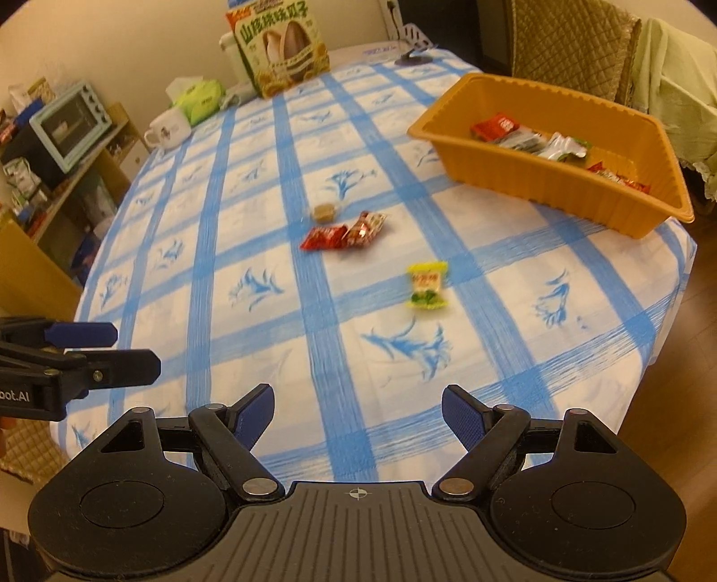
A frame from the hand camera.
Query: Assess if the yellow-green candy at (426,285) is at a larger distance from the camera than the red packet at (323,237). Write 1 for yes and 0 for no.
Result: 0
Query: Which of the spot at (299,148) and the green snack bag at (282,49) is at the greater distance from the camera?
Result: It's the green snack bag at (282,49).
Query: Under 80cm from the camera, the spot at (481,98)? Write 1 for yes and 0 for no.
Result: 1
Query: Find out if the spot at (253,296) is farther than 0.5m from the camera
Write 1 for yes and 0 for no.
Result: 0
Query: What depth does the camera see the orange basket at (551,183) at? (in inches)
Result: Approximately 9.7in.
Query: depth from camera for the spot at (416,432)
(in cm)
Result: Roughly 20.3cm from the viewpoint.
